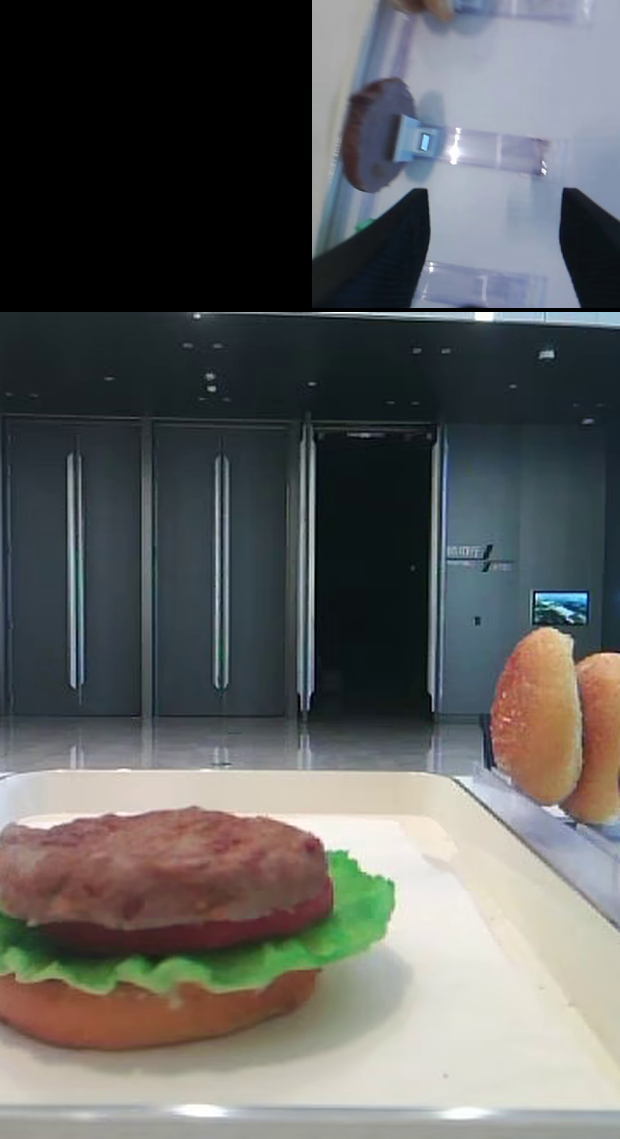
The standing patty located at (375, 143) sits 130 mm from the gripper's fingertips.
